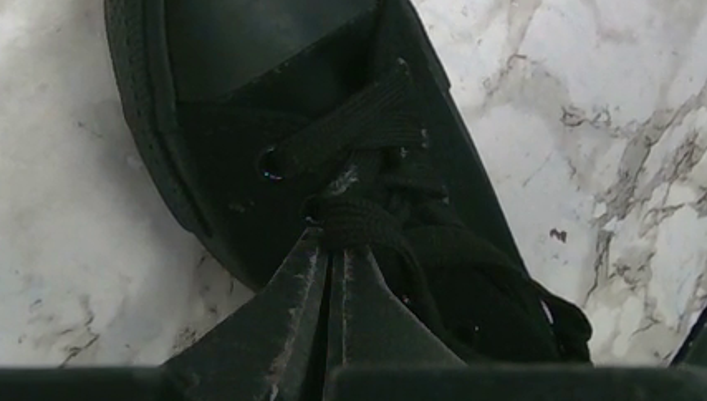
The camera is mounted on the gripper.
From the lens, the surface at <278, 262> is about 7.2 inches away.
Going straight from the surface at <278, 262> to the surface at <467, 270> covers 1.9 inches.
The range from the camera to the surface at <452, 207> is 7.8 inches.
